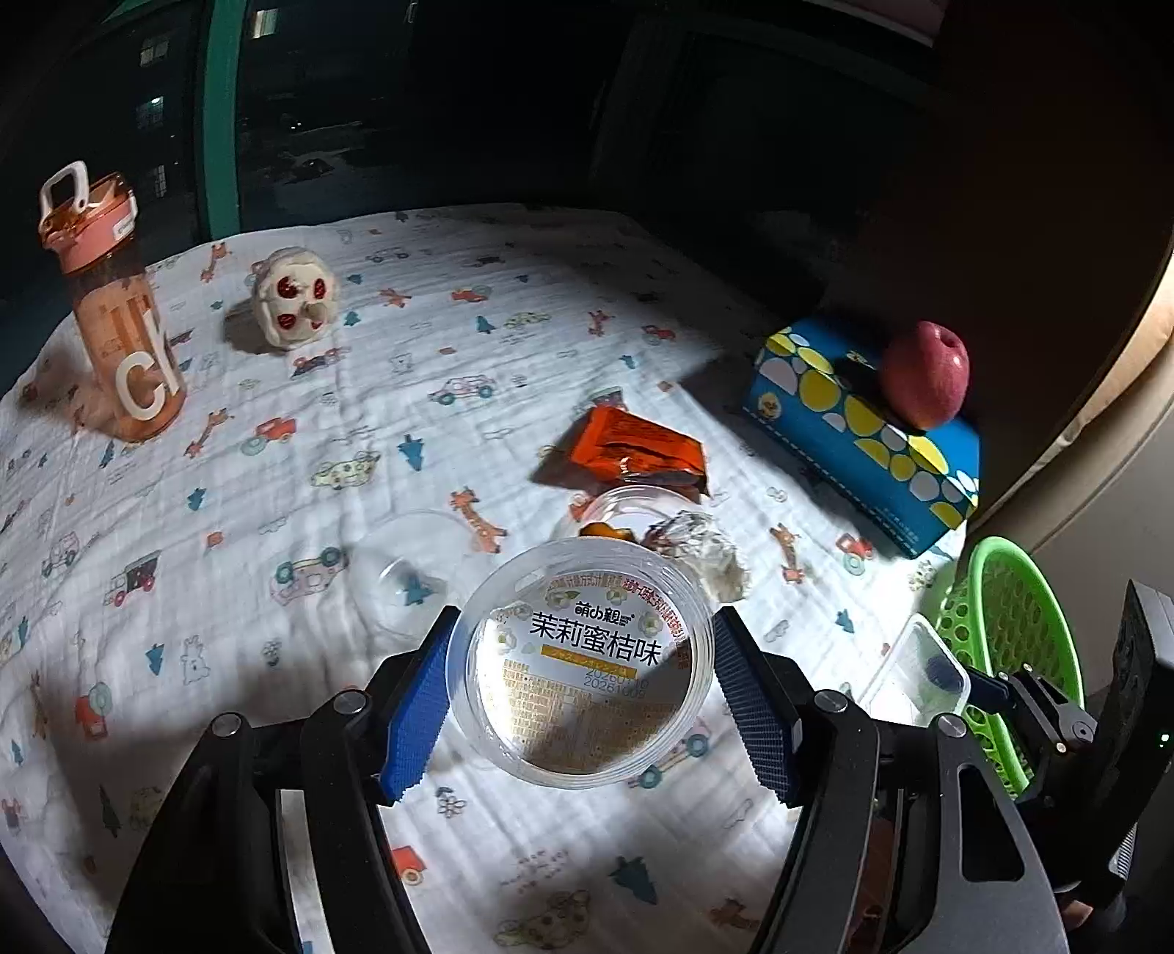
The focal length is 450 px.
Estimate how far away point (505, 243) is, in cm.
53.0
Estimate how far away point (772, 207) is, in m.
0.515
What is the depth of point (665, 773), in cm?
19.9
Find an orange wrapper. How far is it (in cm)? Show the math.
Position in the image: (621, 445)
Endpoints: (582, 432), (706, 483)
Span in the image = sqrt((706 - 582)^2 + (483 - 432)^2) = 134 px
True span ≈ 9.1 cm
Depth = focal length * true span / span in the image = 450 * 9.1 / 134 = 30.6 cm
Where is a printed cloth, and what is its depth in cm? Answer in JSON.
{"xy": [336, 442], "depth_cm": 27.7}
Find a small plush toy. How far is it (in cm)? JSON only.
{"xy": [295, 310], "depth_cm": 29.0}
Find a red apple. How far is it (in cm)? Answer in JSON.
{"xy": [923, 362], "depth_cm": 25.7}
